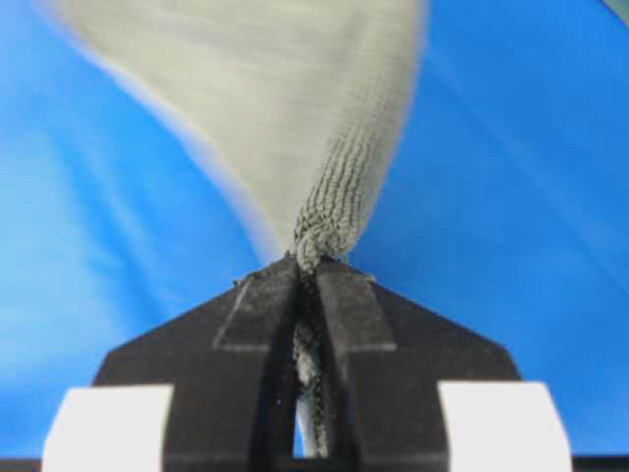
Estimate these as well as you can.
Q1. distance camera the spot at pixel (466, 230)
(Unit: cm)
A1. 43.8

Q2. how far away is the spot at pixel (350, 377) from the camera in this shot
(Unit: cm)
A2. 8.2

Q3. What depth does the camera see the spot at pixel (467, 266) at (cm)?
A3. 42.8

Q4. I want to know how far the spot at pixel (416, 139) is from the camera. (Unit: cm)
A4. 46.7

